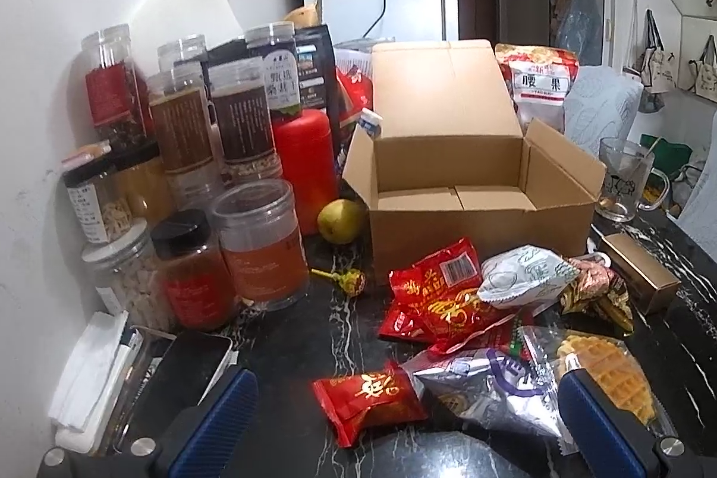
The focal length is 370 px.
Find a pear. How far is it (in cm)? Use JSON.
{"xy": [340, 221], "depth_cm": 42.0}
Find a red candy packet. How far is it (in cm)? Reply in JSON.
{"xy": [380, 398], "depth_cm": 23.3}
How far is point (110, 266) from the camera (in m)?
0.257
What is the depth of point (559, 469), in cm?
20.5
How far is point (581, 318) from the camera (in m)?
0.325
